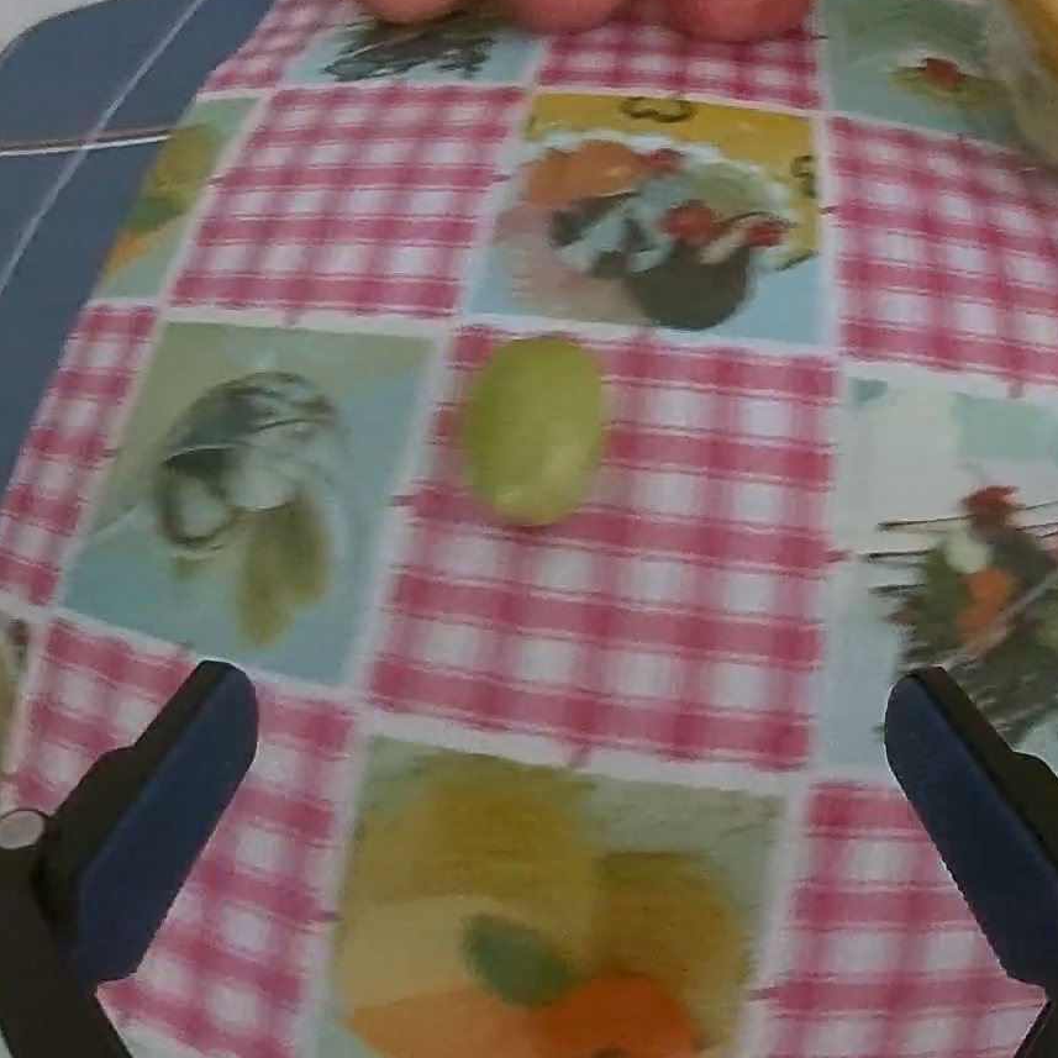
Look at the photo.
How far is the green fruit near 533,429 from where the picture was taken?
=> Approx. 0.189m.
Could you tell me how far apart the green fruit near 533,429 and the checked tablecloth near 649,600 really are?
=> Approx. 0.057m.
What's the actual width across the green fruit near 533,429?
=> Approx. 0.039m.
i need the depth for the checked tablecloth near 649,600
=> Approx. 0.201m.
